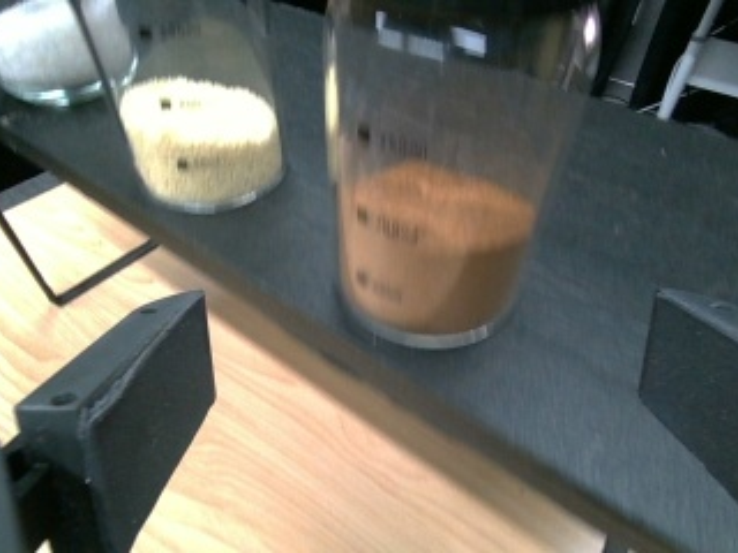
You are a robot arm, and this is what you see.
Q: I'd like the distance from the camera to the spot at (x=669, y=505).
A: around 0.113 m
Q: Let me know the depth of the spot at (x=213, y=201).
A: around 0.189 m
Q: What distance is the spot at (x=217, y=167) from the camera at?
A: around 0.183 m
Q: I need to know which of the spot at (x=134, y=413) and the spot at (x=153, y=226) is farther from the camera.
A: the spot at (x=153, y=226)
